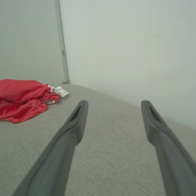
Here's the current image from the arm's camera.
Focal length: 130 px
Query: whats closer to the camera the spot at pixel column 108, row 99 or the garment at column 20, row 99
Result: the garment at column 20, row 99
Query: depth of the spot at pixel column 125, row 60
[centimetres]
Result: 66.4 cm
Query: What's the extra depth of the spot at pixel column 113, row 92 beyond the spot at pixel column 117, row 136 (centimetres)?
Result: 44.4 cm
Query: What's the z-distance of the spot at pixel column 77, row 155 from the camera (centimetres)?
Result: 30.3 cm
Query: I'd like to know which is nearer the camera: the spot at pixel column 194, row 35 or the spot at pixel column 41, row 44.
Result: the spot at pixel column 194, row 35
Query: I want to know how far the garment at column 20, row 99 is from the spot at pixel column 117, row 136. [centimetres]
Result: 33.0 cm
